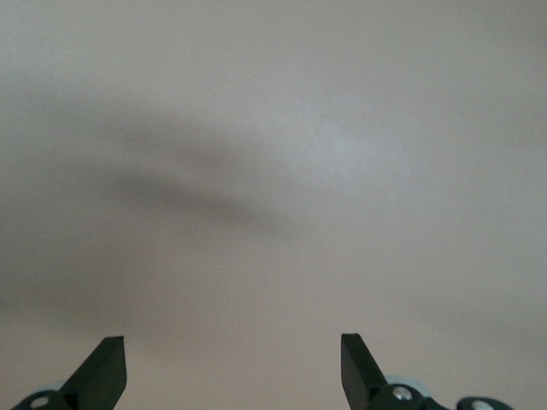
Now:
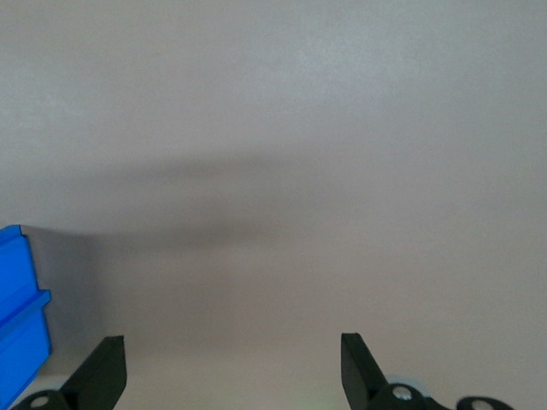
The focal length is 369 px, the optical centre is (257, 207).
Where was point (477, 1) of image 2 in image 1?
[452, 228]
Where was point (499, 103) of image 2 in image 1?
[437, 325]
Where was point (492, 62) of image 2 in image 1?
[445, 286]
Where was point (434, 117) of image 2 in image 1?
[375, 314]
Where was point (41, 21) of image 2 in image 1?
[10, 46]
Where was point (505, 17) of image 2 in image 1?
[470, 253]
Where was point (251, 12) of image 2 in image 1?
[240, 142]
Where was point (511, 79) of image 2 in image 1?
[455, 308]
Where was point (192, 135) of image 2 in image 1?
[128, 232]
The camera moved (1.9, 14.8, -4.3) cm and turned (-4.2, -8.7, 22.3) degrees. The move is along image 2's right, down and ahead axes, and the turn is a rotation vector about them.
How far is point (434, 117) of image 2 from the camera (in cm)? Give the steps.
Match in image 1: (375, 314)
Lens distortion: small
Corrected for the turn = (375, 314) rotated by (4.2, 8.7, -22.3) degrees = (466, 226)
Disparity in y = 226 - 117 = 109 px
Pixels from centre = 226 - 207 = 19 px
Depth = (focal length * move down - pixels from centre * move ahead) / disparity = (369 * 14.8 - 19 * (-4.3)) / 109 = (5461.2 - (-81.7)) / 109 = 5542.9 / 109 = 50.9 cm
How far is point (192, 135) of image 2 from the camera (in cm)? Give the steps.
Match in image 1: (128, 232)
Lens distortion: small
Corrected for the turn = (128, 232) rotated by (4.2, 8.7, -22.3) degrees = (200, 240)
Disparity in y = 240 - 135 = 105 px
Pixels from centre = 240 - 207 = 33 px
Depth = (focal length * move down - pixels from centre * move ahead) / disparity = (369 * 14.8 - 33 * (-4.3)) / 105 = (5461.2 - (-141.9)) / 105 = 5603.1 / 105 = 53.4 cm
